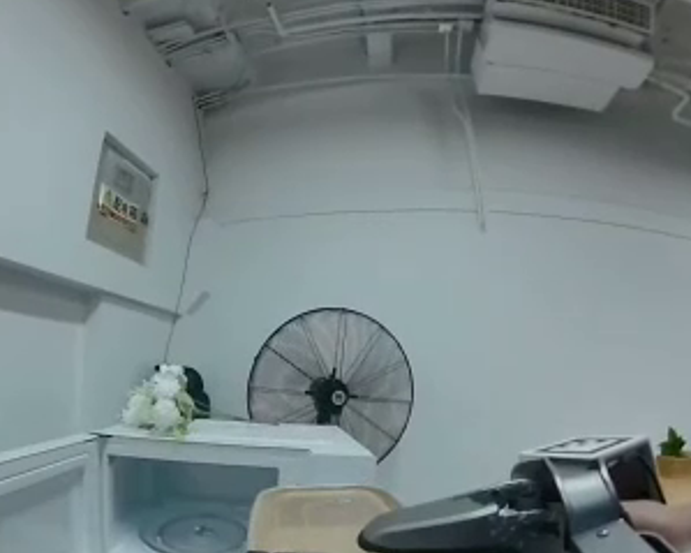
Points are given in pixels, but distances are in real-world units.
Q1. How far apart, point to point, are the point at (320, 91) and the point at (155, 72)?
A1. Just about 109 cm.

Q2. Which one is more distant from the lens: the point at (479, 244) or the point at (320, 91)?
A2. The more distant is the point at (320, 91).

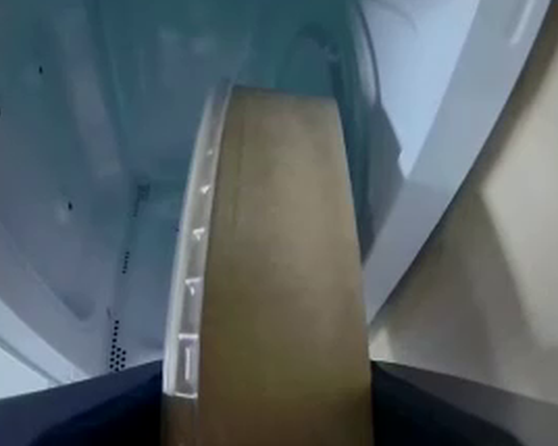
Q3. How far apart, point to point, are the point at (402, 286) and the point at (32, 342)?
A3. Just about 24 cm.

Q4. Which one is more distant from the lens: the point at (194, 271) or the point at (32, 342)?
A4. The more distant is the point at (32, 342).

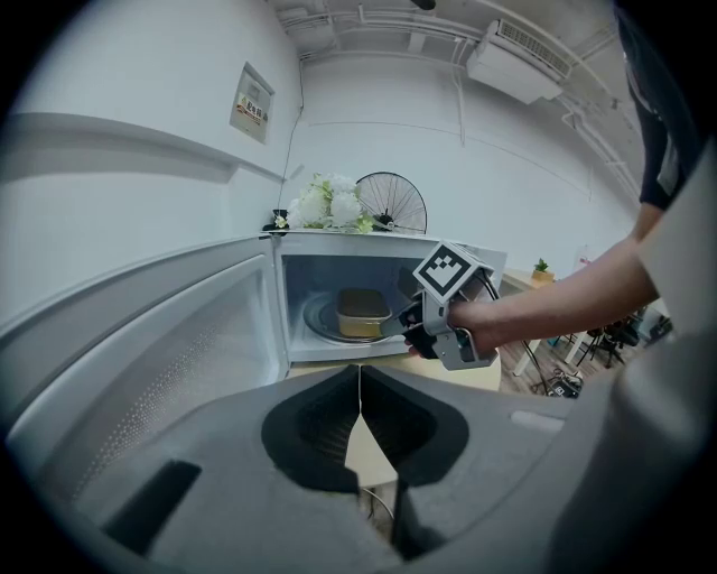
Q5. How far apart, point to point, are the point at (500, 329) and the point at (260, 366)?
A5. Just about 32 cm.

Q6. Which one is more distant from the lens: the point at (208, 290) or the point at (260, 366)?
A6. The more distant is the point at (260, 366).

